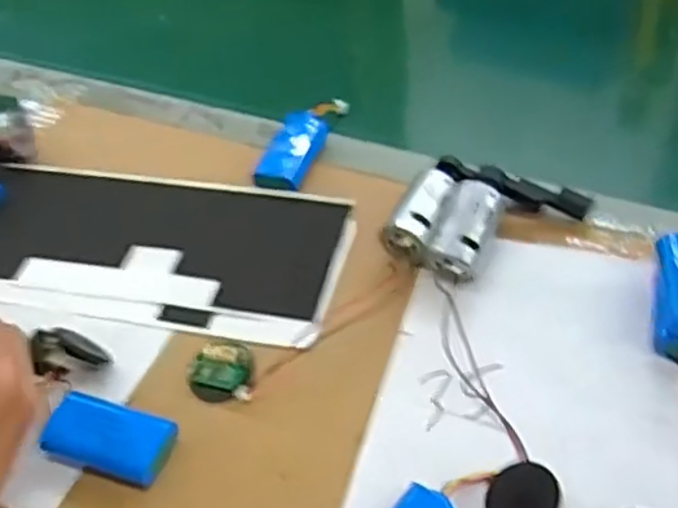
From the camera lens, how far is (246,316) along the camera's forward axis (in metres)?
0.484

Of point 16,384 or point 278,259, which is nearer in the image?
point 16,384

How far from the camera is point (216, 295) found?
498mm

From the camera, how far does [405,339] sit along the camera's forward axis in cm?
45.7

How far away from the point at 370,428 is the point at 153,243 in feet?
0.696

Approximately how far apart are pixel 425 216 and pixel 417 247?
0.076ft

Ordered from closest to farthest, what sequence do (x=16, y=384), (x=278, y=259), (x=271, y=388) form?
1. (x=16, y=384)
2. (x=271, y=388)
3. (x=278, y=259)

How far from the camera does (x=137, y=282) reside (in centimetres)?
51.2

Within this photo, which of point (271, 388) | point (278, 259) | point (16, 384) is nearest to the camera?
point (16, 384)

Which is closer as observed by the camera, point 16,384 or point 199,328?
point 16,384

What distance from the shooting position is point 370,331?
0.460 metres

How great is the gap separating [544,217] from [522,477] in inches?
7.78

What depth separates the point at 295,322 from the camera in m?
0.470

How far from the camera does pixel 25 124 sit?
61.1 cm

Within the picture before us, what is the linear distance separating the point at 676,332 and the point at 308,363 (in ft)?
0.701

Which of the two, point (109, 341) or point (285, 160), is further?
point (285, 160)

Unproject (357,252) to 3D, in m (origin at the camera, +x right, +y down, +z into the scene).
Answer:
(0.013, -0.001, 0.504)

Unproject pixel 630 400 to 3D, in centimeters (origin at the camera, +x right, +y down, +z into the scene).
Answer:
(16.6, 8.4, 41.5)

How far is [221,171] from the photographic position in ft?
1.862

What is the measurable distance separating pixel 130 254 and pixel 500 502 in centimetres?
29.8

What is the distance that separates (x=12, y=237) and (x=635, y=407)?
1.412 feet

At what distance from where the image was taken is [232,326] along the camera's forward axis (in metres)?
0.480

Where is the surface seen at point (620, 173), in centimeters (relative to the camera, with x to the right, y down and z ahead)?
(33.7, -9.6, 86.3)
